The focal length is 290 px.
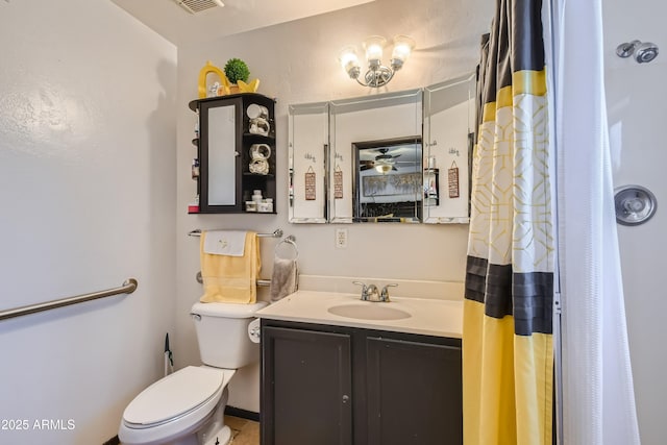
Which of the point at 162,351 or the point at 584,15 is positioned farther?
the point at 162,351

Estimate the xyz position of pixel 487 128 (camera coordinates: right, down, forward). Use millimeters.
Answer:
(439, -268, 825)

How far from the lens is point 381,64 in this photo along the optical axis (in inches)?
60.5

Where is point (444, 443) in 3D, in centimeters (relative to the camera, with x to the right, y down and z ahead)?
(40, 79, 103)

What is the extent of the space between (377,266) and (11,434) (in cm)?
172

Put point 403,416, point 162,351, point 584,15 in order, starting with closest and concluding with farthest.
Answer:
point 584,15
point 403,416
point 162,351

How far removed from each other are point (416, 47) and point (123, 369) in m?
2.39

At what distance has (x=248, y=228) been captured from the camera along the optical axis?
1.82 m

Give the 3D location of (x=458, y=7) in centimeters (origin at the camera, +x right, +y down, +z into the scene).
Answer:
(62, -107, 145)

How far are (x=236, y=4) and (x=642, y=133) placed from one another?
1.87 metres

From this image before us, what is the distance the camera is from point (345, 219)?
1623 mm

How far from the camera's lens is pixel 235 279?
1.73m

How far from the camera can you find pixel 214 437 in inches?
61.2

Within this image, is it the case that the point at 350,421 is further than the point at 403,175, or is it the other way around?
the point at 403,175

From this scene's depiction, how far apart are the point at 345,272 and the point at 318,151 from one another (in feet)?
2.33

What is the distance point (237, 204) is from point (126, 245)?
0.69m

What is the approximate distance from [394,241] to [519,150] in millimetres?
947

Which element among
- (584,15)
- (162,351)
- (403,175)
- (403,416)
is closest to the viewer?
(584,15)

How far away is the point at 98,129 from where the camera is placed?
1.53 meters

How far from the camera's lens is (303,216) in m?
1.69

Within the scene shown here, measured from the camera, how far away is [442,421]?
1.03m

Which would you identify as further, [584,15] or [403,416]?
[403,416]

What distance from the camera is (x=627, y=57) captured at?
0.83 metres
